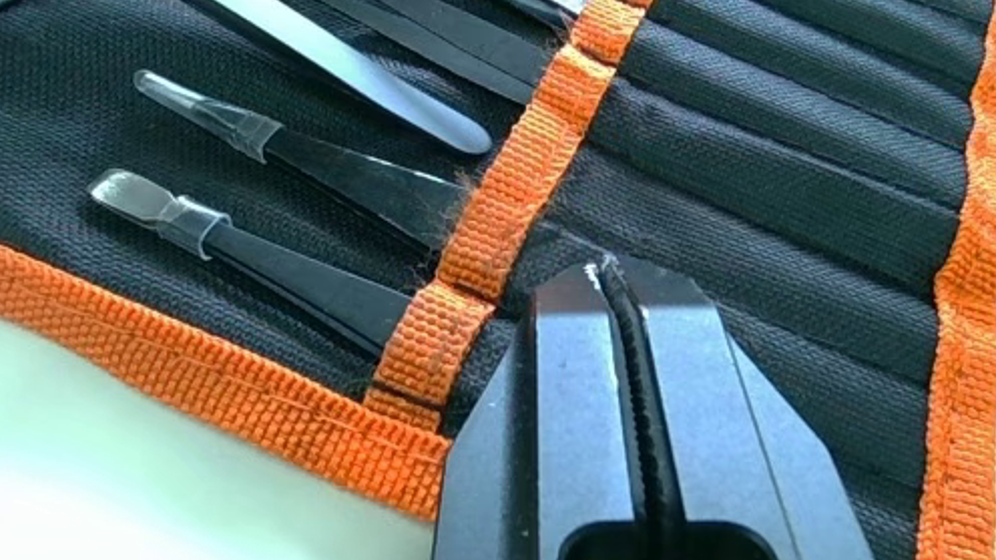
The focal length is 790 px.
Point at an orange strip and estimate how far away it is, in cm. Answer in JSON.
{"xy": [430, 346], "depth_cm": 10.0}
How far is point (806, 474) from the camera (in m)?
0.062
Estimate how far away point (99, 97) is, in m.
0.114
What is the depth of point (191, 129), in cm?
11.4
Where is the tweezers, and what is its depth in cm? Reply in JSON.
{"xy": [416, 205], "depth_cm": 11.1}
